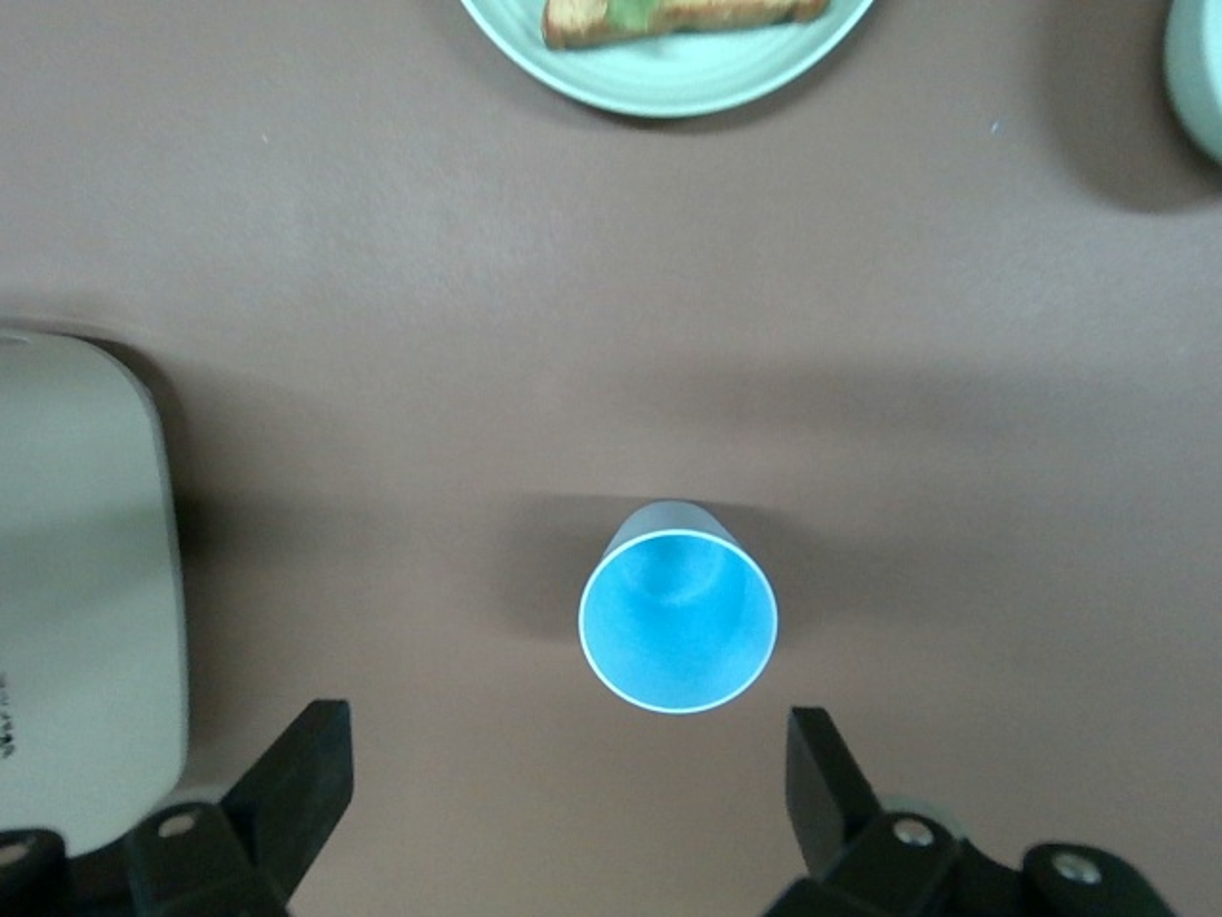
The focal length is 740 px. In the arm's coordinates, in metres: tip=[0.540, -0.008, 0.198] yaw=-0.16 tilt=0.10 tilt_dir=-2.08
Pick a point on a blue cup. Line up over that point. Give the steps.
Blue cup: pixel (676, 621)
Spot straight below the gripper: (609, 519)
Offset right in the image ≈ 0.032 m
Offset up in the image ≈ -0.048 m
Image right, in the arm's axes = (cos(yaw), sin(yaw)) = (cos(-0.16), sin(-0.16)) = (0.987, -0.159)
Image up, in the arm's axes = (-sin(yaw), cos(yaw)) = (0.159, 0.987)
Move = offset right * image right + offset up * image up = 0.032 * (0.987, -0.159) + (-0.048) * (0.159, 0.987) = (0.024, -0.052) m
New position = tip + move = (0.540, -0.008) + (0.024, -0.052) = (0.564, -0.060) m
Distance to move = sqrt(0.024^2 + (-0.052)^2) = 0.057 m
Lined up to begin with (within 0.02 m)? 0.057 >= 0.02, so no
